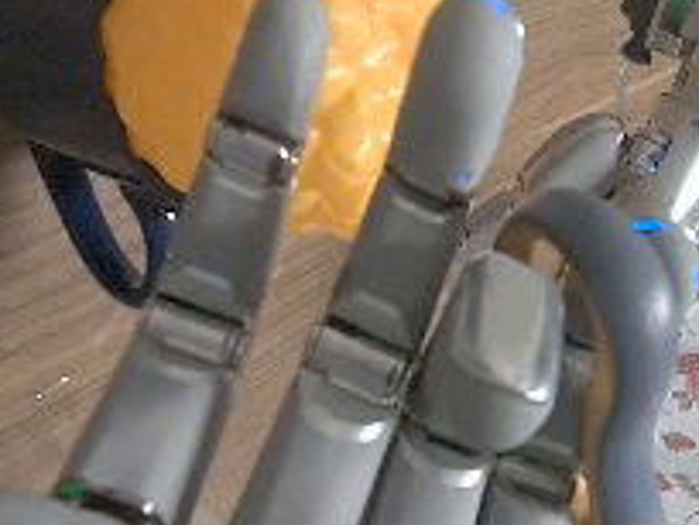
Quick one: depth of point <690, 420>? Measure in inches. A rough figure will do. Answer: About 44 in from the camera.
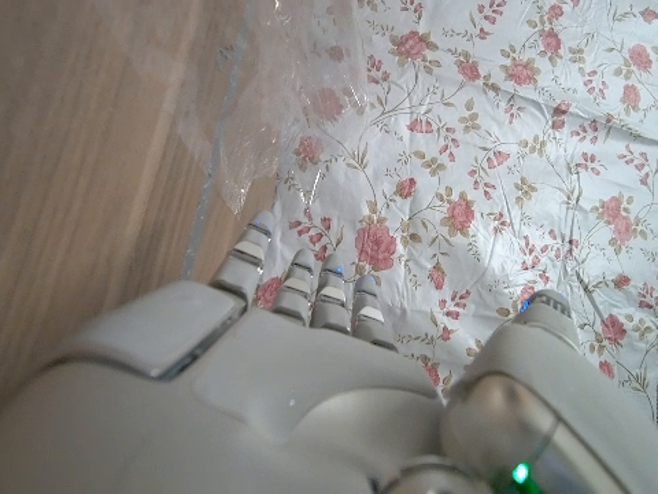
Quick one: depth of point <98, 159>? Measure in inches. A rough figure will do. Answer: About 6 in from the camera.
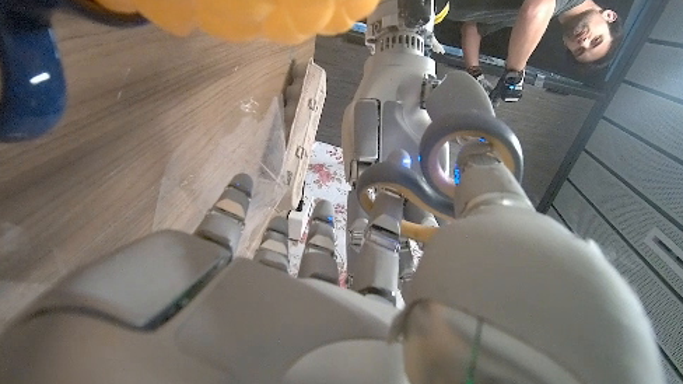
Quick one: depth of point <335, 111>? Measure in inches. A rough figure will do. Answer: About 83 in from the camera.
